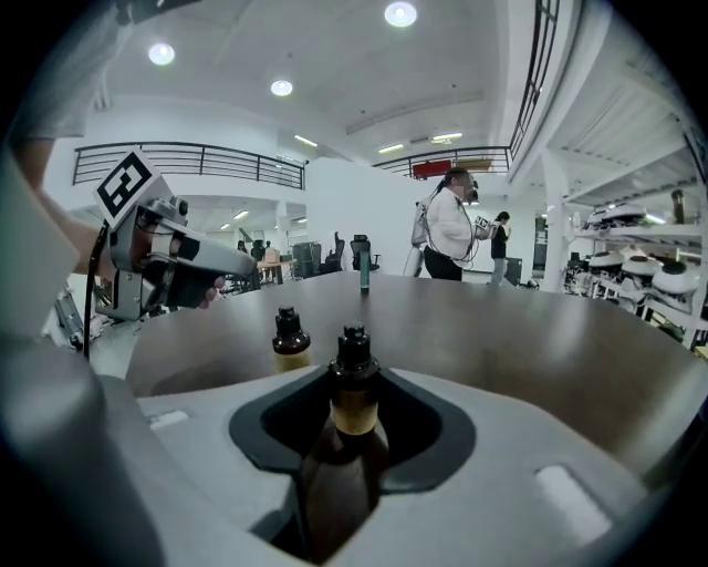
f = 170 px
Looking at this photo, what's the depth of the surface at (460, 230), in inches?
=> Roughly 40.1 in from the viewpoint.
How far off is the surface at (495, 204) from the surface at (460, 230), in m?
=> Straight line: 4.947 m.
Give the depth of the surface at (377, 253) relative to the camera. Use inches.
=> Close to 150.4 in.
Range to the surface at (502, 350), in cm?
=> 17.0 cm from the camera.
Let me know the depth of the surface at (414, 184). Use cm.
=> That's 309.3 cm.
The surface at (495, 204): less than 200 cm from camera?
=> No
